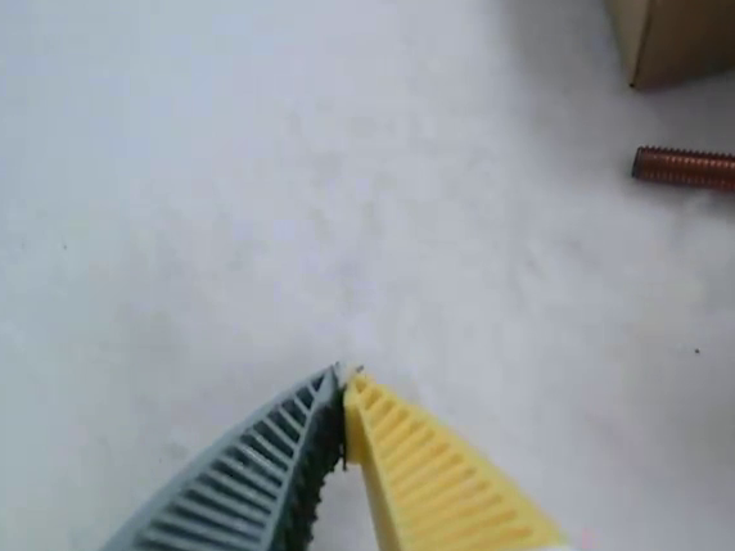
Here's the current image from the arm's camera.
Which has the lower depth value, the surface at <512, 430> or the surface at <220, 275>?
the surface at <512, 430>
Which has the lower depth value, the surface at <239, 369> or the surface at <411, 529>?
the surface at <411, 529>
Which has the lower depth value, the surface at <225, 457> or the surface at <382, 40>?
the surface at <225, 457>
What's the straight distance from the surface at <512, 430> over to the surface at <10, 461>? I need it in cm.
15.9 centimeters
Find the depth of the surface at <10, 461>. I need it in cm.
18.8 centimeters
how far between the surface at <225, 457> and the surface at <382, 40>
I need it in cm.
14.8 centimeters
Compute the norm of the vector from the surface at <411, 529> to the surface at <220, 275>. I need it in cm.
11.8 centimeters
